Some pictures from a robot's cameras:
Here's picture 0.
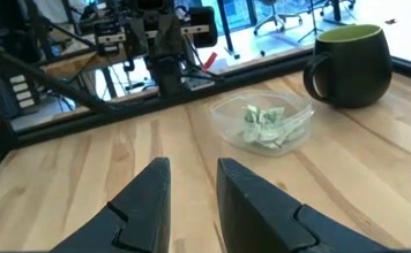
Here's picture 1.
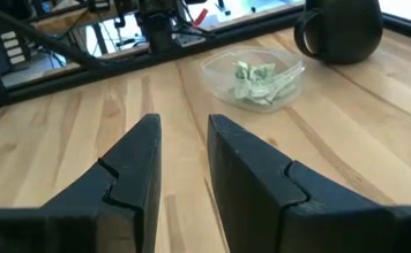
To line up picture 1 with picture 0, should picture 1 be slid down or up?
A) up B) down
B
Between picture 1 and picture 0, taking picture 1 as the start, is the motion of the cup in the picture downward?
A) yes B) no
A
